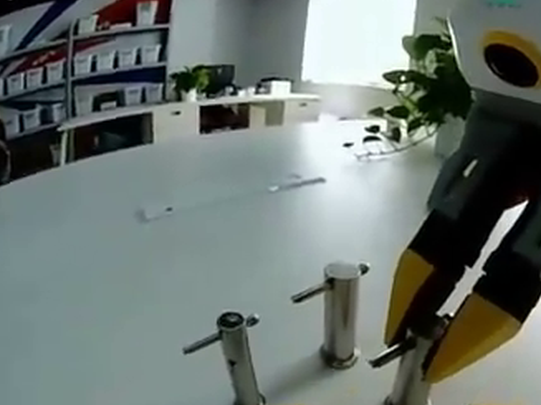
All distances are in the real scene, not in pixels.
Measure how far the point at column 205, row 257 and the point at column 366, row 235 are from each other. 17.3 centimeters
Check which of the point at column 301, row 230 and the point at column 339, row 131 is farther from the camera. The point at column 339, row 131
Looking at this photo, what's the depth of the point at column 176, row 129? 288.4 centimeters
please estimate depth for the point at column 214, row 225 41.3 centimeters
Please tell me whether the point at column 485, row 57 or the point at column 205, row 257 is farther from the camera. The point at column 205, row 257
The point at column 339, row 131 and the point at column 485, row 57: distance? 100.9 centimeters
